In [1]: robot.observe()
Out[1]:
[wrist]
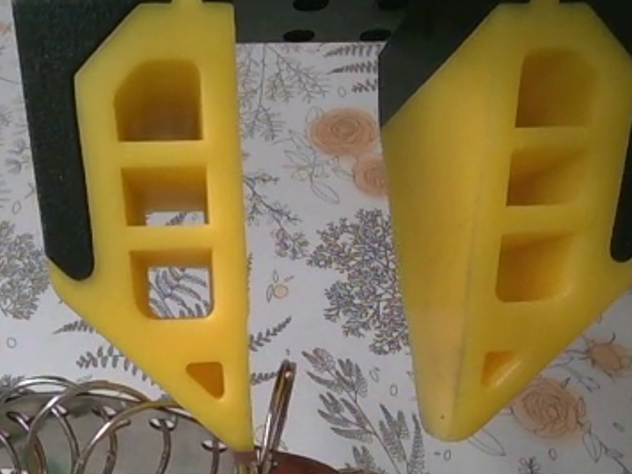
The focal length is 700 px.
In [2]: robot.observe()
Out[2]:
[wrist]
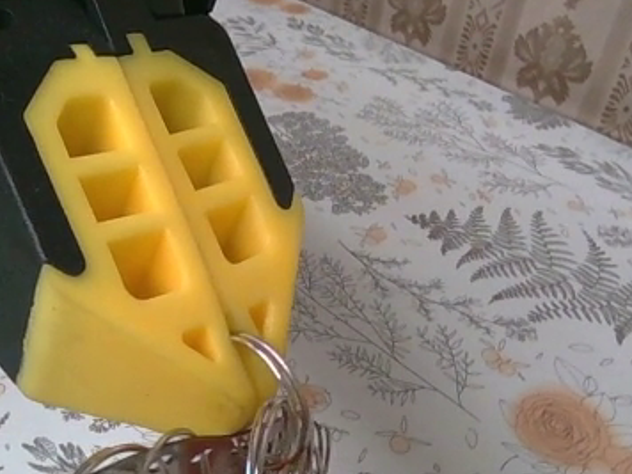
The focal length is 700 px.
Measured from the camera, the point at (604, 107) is 58.5 cm away.
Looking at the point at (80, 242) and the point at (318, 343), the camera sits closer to the point at (80, 242).
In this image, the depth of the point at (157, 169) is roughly 11.0 cm.
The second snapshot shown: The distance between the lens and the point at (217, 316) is 10.7 cm.
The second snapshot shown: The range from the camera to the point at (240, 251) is 12.4 cm.
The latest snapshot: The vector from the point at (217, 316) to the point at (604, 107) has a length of 54.9 cm.
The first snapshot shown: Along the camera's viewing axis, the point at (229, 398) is 9.4 cm out.
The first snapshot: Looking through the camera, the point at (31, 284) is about 33.8 cm away.
